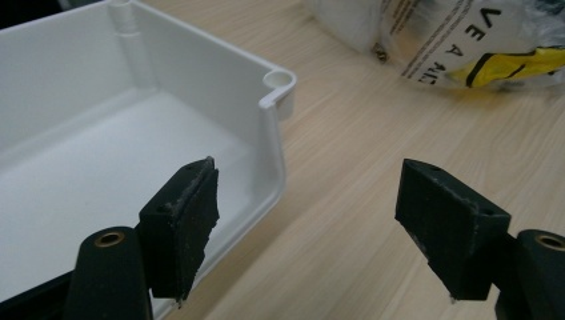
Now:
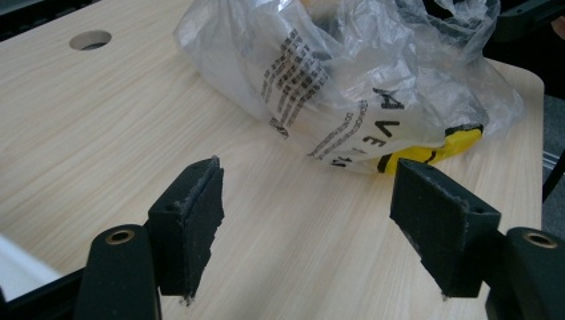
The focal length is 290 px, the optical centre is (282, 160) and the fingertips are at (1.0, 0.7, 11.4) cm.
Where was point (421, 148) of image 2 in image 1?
[510, 59]
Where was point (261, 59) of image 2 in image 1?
out of view
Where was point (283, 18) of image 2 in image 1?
out of view
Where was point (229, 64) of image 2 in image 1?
[345, 1]
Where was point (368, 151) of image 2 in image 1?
[465, 50]
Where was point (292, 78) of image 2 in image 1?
out of view
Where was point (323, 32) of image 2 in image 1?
out of view
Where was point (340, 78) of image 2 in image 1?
out of view
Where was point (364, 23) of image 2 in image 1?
out of view
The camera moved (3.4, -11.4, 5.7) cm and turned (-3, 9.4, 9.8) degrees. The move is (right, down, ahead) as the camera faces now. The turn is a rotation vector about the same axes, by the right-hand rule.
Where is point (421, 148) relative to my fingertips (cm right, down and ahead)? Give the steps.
In image 1: (510, 59)
Lens distortion: small
With the camera's turn undone = (510, 59) rotated by (3, -9.4, -9.8) degrees = (426, 22)
Shift in y = 22 − 148 = -126 px
Pixels from centre = 22 − 160 = -138 px
Depth = (focal length × move down − pixels from centre × move ahead) / shift = (290 × (-11.4) − (-138) × 5.7) / (-126) = (-3306 − (-786.6)) / (-126) = -2519.4 / (-126) = 20.0 cm
Right of the camera = (x − centre x) × depth / focal length = (421 − 282) × 20.0 / 290 = 9.6 cm
Down from the camera = (y − centre y) × depth / focal length = (148 − 160) × 20.0 / 290 = -0.8 cm
Offset = (right, down, depth) − fingertips = (9.6, -0.8, 20.0) − (1.0, 0.7, 11.4) = (8.6, -1.5, 8.6) cm
Between the fingers? no
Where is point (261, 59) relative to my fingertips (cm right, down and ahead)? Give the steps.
In image 1: out of view, so can't triangulate
Depth by eye ≈ 19.5 cm
Right of the camera = (x − centre x) × depth / focal length = (261 − 282) × 19.5 / 290 = -1.4 cm
Down from the camera = (y − centre y) × depth / focal length = (59 − 160) × 19.5 / 290 = -6.8 cm
Offset = (right, down, depth) − fingertips = (-1.4, -6.8, 19.5) − (1.0, 0.7, 11.4) = (-2.4, -7.5, 8.1) cm
Between the fingers? no
